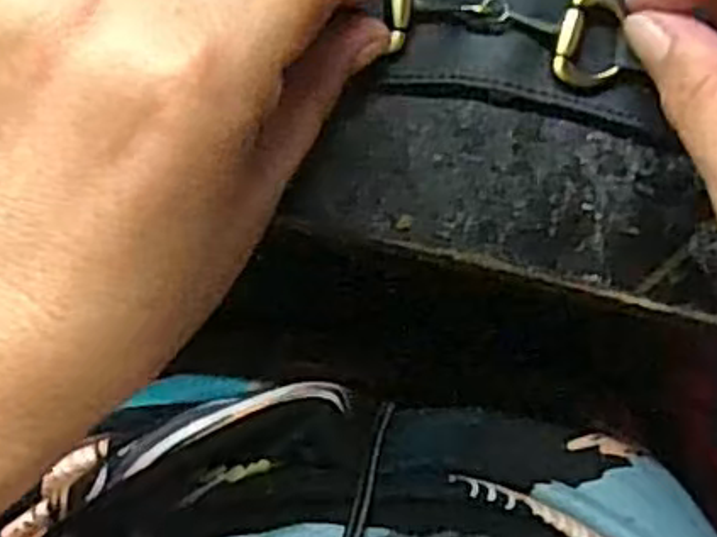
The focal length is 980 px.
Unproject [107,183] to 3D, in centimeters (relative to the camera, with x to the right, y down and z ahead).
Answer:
(-4.5, -1.6, 17.9)

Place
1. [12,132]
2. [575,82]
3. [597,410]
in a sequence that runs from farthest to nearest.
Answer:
[597,410] → [575,82] → [12,132]

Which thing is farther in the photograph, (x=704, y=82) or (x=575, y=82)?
(x=575, y=82)

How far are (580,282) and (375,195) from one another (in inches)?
2.31

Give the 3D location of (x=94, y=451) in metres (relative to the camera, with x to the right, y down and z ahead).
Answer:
(-0.084, 0.058, 0.322)

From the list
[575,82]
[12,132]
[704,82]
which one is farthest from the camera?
[575,82]

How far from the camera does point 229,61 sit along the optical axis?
176 mm

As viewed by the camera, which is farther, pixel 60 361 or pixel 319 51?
pixel 319 51

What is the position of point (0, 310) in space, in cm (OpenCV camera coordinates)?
(-6.7, 0.8, 19.0)

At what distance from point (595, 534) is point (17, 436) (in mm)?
179

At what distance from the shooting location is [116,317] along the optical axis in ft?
0.619

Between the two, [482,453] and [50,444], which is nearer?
[50,444]

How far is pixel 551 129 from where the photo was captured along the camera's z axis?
254mm

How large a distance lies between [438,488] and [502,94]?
0.391 feet

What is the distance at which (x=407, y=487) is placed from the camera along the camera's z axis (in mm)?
292

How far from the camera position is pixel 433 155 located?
0.252 m

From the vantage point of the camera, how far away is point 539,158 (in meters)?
0.254

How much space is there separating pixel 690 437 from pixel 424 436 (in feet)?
0.625

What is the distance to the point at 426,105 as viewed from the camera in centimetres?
25.2

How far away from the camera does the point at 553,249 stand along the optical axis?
0.838 feet

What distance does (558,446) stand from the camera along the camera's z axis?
320 mm

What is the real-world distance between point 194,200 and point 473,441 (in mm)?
160

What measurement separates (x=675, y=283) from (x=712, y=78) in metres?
0.062
